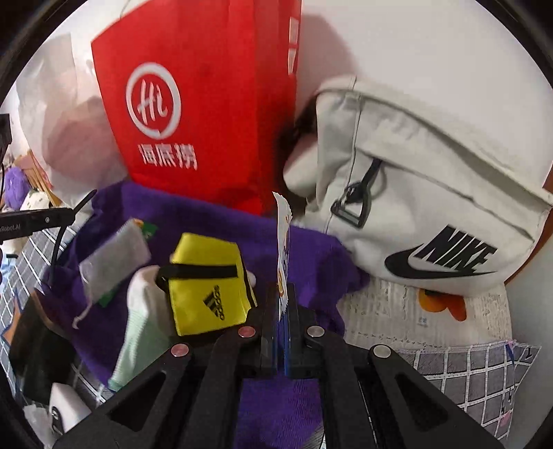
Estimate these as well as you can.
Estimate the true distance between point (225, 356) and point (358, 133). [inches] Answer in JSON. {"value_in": 6.7}
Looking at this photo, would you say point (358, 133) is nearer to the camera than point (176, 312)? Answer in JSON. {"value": false}
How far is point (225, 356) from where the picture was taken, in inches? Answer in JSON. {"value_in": 2.5}
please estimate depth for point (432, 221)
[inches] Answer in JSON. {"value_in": 5.7}
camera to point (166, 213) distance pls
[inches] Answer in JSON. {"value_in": 9.5}
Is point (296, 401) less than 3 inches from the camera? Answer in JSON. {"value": false}
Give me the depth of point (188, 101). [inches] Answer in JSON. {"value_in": 5.8}
